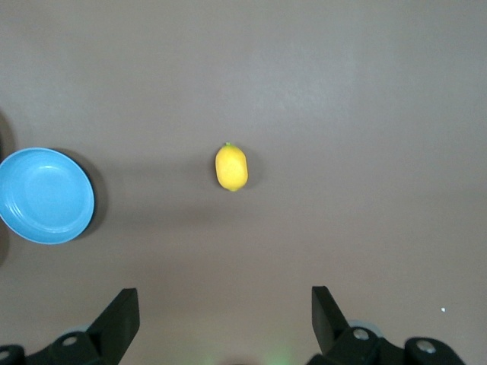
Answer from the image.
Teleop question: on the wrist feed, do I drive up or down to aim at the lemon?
up
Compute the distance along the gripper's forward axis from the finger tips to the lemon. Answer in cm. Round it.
39
